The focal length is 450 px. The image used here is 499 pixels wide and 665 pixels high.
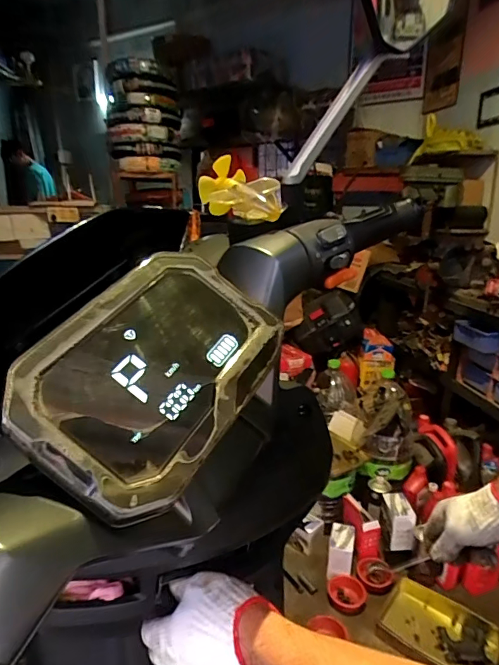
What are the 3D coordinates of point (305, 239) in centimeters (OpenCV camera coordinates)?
(4.7, -7.8, 37.6)

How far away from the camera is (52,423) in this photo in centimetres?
23.0

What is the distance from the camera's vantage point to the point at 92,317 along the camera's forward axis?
0.882 ft

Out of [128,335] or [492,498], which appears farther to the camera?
[492,498]

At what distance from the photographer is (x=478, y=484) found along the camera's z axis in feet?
6.814

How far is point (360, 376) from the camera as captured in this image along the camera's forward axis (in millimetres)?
2784

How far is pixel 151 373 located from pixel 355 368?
2600 mm

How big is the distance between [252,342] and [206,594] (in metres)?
0.226

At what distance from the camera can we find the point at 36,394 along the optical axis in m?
0.236

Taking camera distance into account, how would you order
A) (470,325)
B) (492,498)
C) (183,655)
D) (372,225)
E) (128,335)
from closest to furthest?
(128,335), (183,655), (372,225), (492,498), (470,325)

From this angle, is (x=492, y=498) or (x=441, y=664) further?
(x=441, y=664)

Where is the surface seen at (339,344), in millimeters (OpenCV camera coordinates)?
(572, 78, 2833)

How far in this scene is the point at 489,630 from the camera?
1.389 m

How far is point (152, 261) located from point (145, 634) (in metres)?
0.332

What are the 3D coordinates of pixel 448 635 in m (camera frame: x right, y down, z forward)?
(0.625, 0.951, 1.403)

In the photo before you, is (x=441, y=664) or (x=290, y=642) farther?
(x=441, y=664)

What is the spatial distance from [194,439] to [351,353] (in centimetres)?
260.9

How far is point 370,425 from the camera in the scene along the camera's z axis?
1996mm

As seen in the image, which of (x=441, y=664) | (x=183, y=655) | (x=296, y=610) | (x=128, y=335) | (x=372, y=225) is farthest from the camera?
(x=296, y=610)

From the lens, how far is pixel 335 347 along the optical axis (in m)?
2.828

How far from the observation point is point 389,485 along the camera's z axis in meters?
1.807

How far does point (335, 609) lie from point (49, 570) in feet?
5.240

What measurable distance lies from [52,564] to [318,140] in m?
0.360
